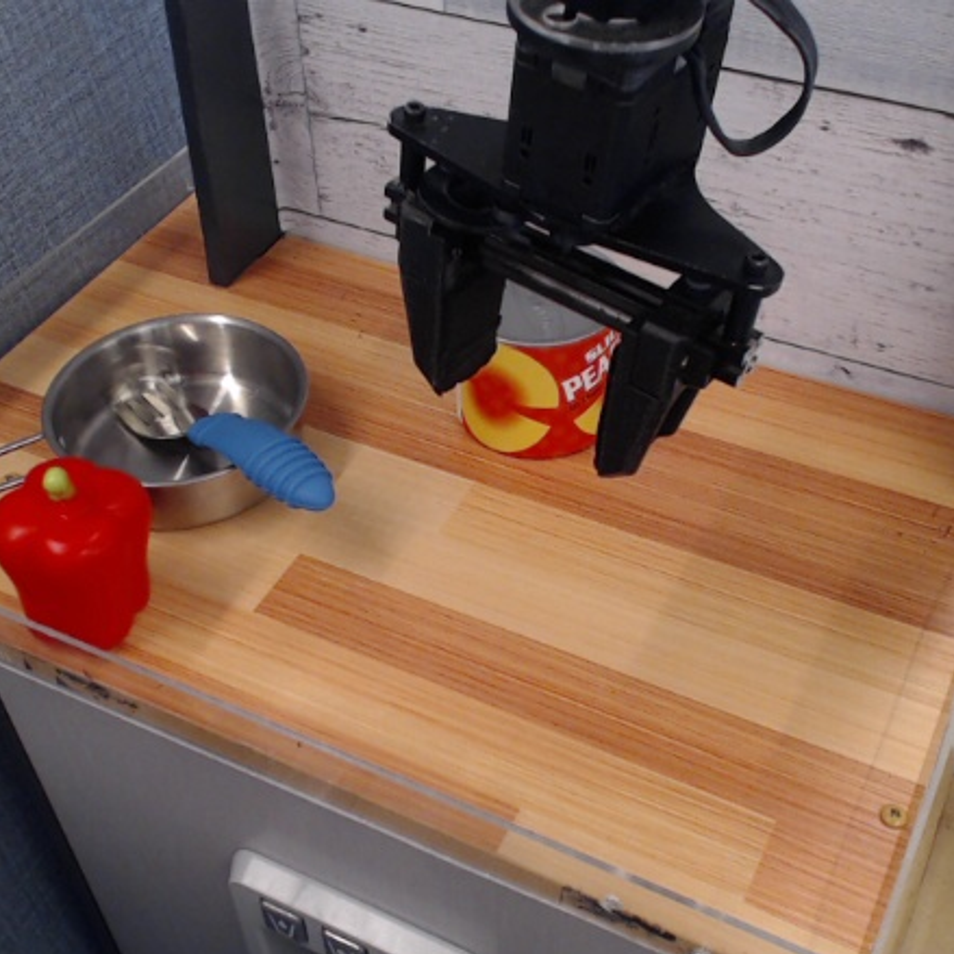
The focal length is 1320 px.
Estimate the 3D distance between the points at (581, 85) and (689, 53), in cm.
2.8
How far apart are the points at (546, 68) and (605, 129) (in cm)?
1.7
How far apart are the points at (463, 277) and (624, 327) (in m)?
0.05
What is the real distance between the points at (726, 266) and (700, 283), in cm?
1.4
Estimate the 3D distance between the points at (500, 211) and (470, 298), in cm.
2.5
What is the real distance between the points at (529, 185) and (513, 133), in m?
0.01
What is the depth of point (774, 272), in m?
0.28
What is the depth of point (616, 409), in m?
0.31
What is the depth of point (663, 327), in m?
0.29
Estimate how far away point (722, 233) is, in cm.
29.1
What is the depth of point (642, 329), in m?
0.29
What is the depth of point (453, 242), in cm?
31.5
